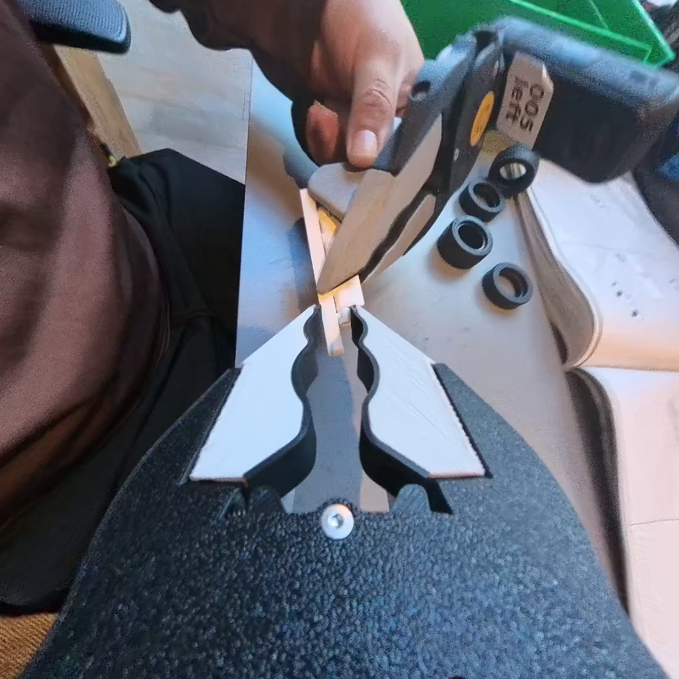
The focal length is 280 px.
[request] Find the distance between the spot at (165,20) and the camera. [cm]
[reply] 123.7 centimetres
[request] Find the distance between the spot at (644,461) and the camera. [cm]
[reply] 22.2 centimetres
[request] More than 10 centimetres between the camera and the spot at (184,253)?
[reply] yep
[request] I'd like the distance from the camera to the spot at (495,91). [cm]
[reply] 16.6 centimetres
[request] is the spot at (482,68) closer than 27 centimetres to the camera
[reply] yep
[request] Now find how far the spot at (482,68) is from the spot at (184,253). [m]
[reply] 0.300 metres
